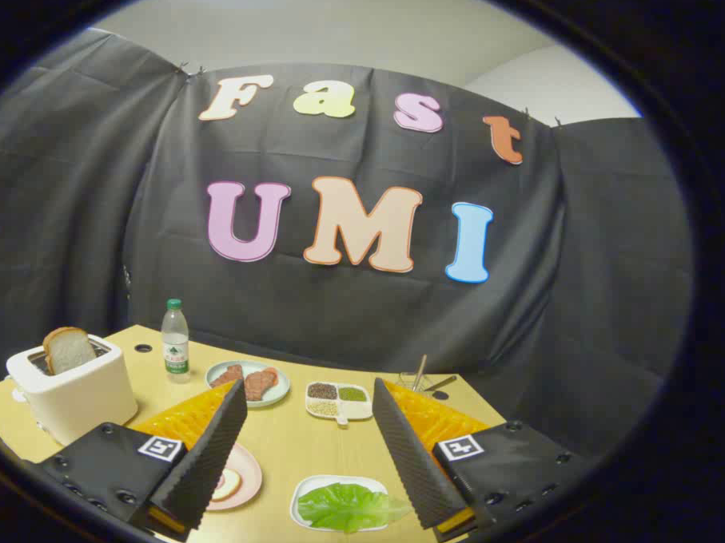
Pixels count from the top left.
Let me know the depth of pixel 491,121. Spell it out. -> ninety-five centimetres
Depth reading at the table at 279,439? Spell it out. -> thirty-seven centimetres
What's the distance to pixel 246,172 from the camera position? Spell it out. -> eighty-two centimetres
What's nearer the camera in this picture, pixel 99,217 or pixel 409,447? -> pixel 409,447
